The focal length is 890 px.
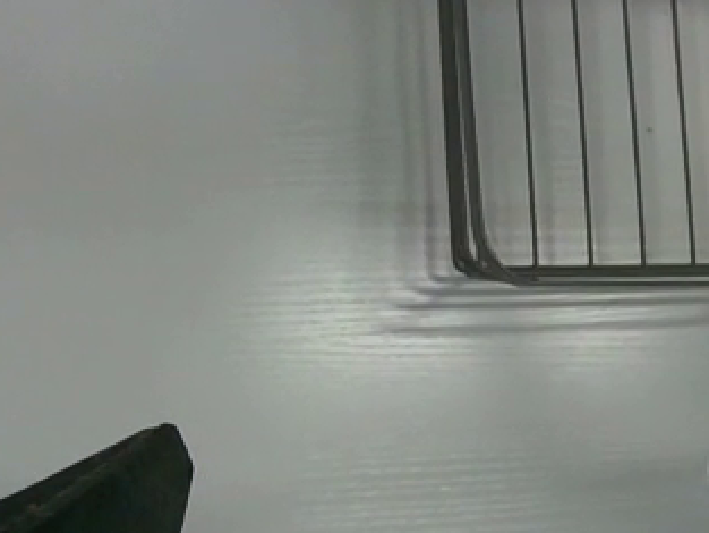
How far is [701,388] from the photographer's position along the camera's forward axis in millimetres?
459

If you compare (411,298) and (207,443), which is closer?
(207,443)

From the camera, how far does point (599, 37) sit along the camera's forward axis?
18.67 inches

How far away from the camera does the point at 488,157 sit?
1.491 feet

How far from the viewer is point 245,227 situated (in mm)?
428

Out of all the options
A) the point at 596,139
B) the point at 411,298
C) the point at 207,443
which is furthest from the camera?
the point at 596,139

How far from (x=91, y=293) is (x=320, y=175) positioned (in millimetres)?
117

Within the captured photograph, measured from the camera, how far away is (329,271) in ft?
1.419

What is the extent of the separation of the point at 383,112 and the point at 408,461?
17.2 cm

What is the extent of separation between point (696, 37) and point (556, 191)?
0.419 feet

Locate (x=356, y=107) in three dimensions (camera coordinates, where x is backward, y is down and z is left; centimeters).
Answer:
(-44.7, -7.7, -0.2)

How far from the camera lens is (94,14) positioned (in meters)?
0.430

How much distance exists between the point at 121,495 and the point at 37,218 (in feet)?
1.012

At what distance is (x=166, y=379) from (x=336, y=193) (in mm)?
118

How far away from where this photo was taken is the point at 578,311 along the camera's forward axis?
1.486 feet

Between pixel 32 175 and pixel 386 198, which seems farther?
pixel 386 198

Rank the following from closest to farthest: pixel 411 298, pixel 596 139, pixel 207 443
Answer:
pixel 207 443, pixel 411 298, pixel 596 139

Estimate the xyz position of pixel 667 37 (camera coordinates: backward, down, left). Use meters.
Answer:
(-0.482, -0.127, -0.173)

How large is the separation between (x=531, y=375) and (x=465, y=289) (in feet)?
0.182

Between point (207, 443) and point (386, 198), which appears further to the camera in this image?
point (386, 198)

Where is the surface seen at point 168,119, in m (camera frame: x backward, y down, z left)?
(-0.429, -0.067, 0.083)

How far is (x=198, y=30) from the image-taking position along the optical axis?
1.436ft

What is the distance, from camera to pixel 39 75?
421mm
